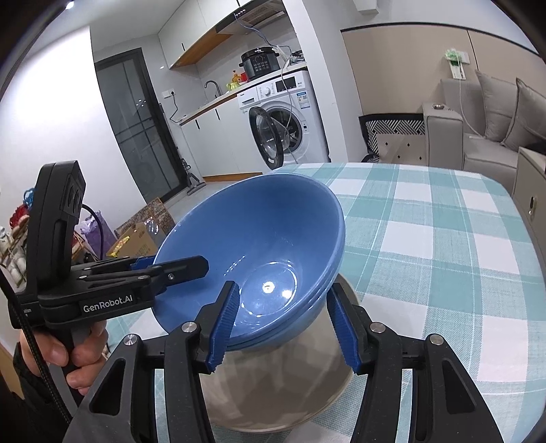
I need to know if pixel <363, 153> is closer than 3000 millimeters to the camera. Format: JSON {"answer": true}
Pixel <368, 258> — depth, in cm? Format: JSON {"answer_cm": 26.0}
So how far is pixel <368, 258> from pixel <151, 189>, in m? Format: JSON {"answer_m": 2.512}
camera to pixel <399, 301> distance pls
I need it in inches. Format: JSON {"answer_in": 7.7}
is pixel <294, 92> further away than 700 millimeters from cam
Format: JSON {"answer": true}
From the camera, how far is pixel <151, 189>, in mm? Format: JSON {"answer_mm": 2061}
